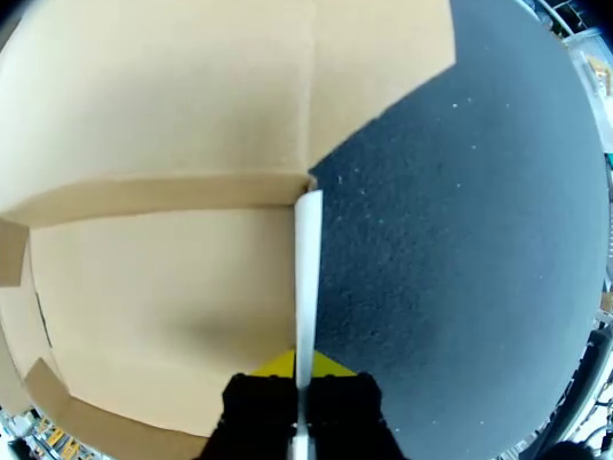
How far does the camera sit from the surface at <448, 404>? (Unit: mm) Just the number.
107
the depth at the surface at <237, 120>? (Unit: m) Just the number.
0.086
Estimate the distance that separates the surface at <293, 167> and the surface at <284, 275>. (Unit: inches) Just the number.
1.7
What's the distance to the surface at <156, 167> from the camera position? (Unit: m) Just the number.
0.085
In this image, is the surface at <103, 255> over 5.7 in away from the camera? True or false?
false
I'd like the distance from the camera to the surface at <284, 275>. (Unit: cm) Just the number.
9.3
